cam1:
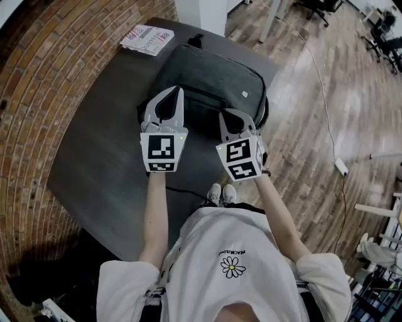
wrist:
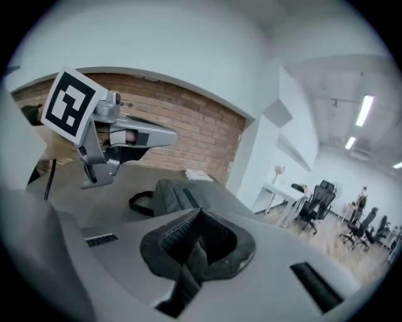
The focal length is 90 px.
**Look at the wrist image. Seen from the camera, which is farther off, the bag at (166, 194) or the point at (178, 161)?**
The point at (178, 161).

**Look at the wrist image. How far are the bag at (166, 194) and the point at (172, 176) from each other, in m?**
0.427 m.

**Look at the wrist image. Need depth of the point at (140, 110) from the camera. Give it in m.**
0.578 m.

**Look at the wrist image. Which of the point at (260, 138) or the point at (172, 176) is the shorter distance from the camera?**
The point at (172, 176).

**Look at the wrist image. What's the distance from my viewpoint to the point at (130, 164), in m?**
0.636 m.

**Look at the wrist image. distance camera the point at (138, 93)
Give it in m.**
0.534 m.

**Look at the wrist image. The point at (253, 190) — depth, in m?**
1.002 m.

